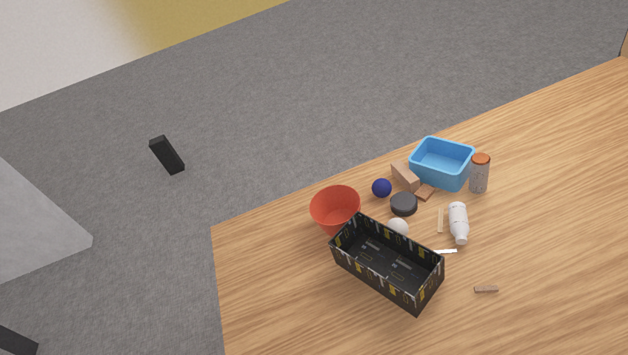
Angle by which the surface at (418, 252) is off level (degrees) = 90
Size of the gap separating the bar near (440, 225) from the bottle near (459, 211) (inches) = 0.6
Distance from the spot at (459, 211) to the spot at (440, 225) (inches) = 2.8
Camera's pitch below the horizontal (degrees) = 43
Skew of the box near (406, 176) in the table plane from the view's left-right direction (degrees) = 67
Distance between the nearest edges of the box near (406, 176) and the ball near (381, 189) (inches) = 1.7
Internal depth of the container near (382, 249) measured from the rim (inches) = 4.2
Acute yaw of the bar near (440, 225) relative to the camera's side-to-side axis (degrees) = 74
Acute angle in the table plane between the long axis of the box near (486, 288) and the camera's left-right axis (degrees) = 4
